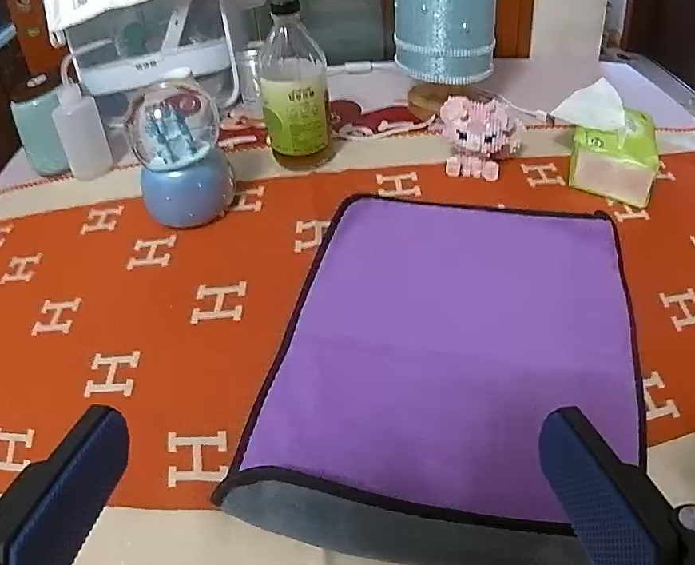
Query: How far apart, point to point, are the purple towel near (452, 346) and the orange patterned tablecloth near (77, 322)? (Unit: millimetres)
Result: Estimated: 342 mm.
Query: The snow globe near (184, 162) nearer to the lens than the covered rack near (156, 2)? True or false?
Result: True
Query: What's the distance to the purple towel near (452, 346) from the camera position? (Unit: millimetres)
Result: 378 mm, roughly.
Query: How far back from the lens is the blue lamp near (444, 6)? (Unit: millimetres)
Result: 502 mm or so.
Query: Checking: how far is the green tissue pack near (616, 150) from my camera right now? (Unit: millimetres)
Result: Approximately 462 mm.
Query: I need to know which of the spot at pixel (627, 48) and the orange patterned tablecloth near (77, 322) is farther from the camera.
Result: The spot at pixel (627, 48), by depth.
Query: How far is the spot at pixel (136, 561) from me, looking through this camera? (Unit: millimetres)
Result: It's roughly 271 mm from the lens.
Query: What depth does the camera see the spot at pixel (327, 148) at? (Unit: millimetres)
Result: Close to 555 mm.
